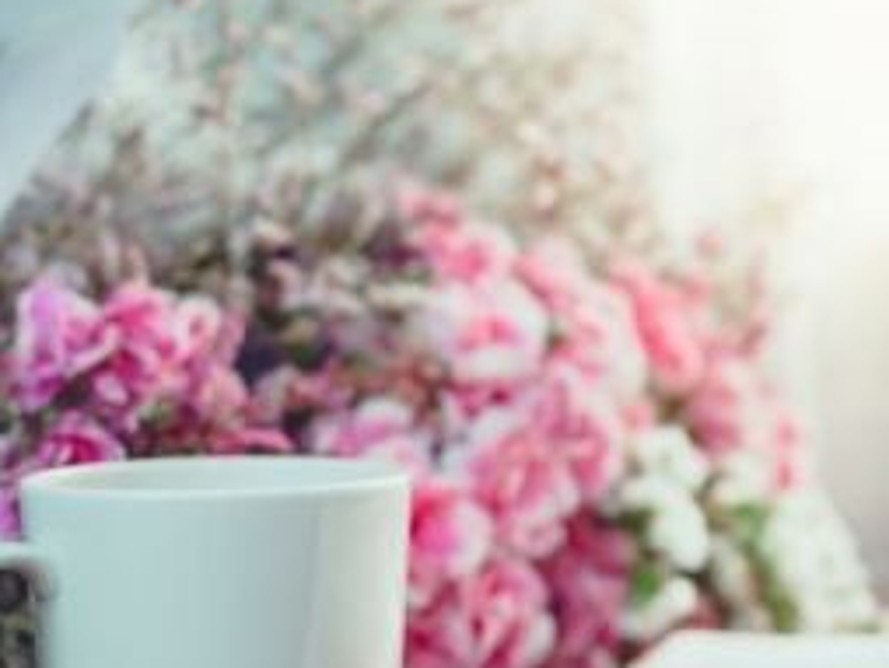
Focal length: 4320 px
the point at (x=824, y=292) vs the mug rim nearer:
The mug rim
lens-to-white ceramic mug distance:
37.0in
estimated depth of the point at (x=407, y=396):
43.8in
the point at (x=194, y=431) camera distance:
42.6in
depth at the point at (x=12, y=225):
44.5in
